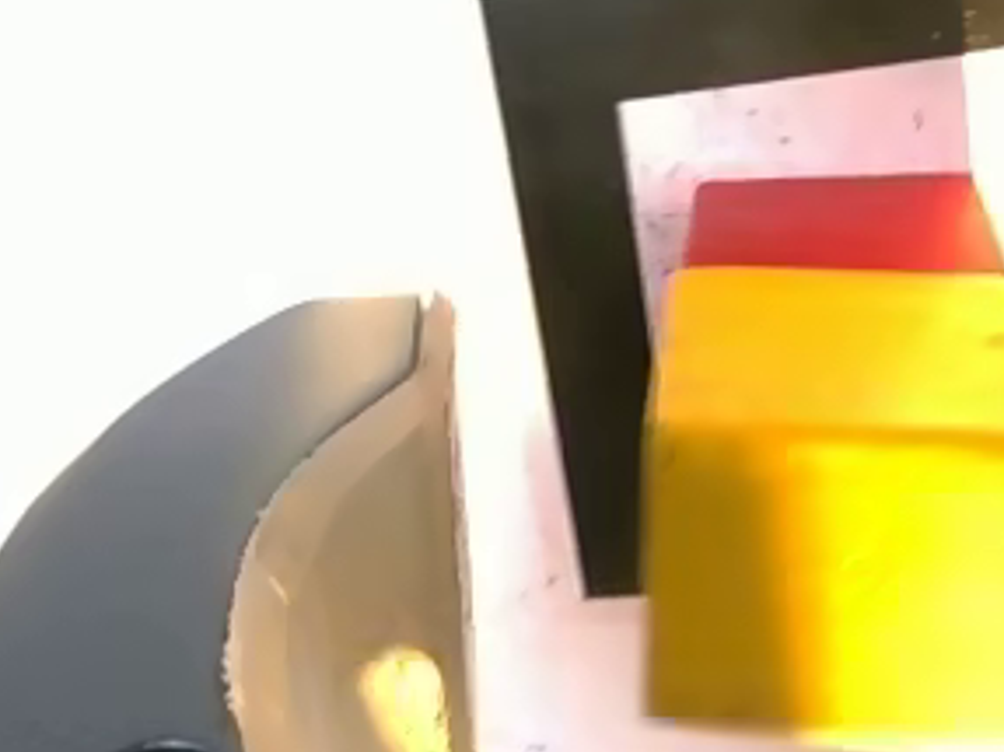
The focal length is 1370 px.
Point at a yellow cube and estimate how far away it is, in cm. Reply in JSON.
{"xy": [858, 435], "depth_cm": 13.2}
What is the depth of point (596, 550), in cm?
24.1
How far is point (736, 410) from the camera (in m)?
0.136
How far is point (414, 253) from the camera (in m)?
0.220
